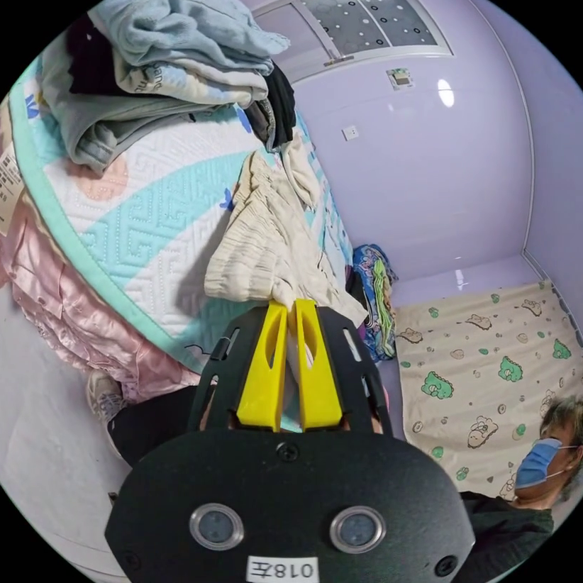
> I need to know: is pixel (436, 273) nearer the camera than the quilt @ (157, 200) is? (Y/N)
N
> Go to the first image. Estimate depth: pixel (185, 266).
0.24 m
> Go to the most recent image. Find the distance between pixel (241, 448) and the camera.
0.05 m
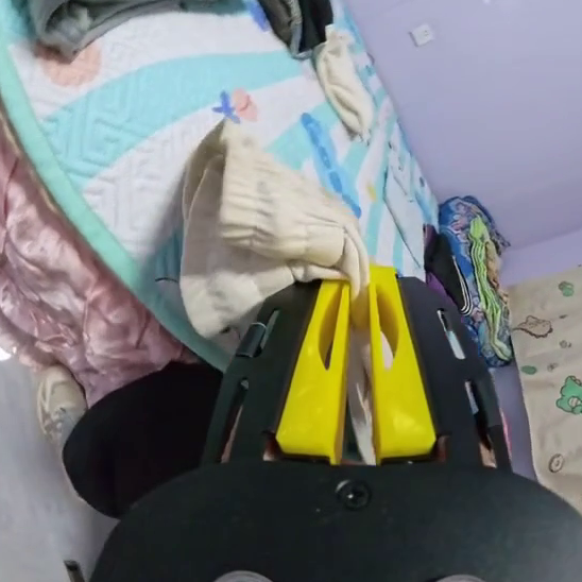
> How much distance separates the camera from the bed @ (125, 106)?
0.26 m
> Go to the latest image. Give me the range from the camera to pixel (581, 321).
1.31 m
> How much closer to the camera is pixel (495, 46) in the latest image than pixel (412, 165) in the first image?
0.36 m
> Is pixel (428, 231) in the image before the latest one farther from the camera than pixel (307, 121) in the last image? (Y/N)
Y
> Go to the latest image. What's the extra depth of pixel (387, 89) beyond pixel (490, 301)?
0.22 m
